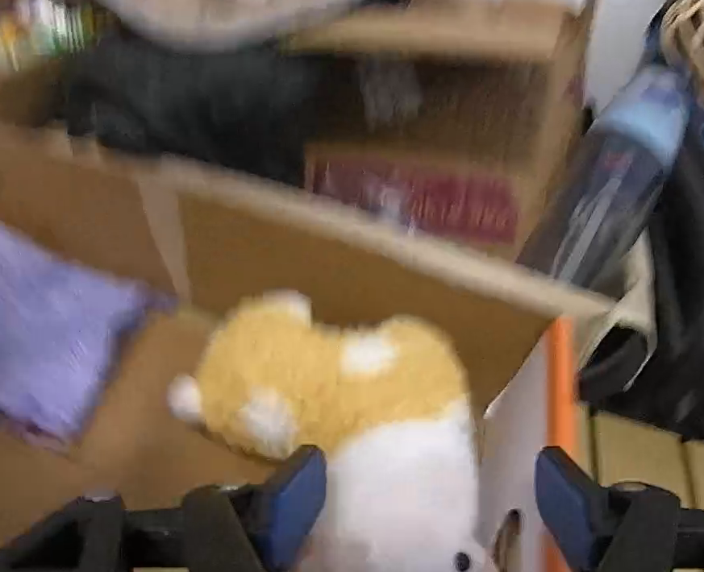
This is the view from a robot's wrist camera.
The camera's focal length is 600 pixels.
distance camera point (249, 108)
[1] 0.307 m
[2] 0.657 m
1
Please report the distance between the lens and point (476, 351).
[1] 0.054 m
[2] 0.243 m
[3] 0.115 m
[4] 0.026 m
2
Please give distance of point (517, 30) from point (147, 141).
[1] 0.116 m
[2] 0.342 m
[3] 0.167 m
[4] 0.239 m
4
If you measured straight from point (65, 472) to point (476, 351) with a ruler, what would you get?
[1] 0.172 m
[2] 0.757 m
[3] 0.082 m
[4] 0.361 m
1
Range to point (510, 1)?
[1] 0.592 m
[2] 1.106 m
1
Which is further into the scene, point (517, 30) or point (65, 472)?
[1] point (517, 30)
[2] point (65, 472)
1
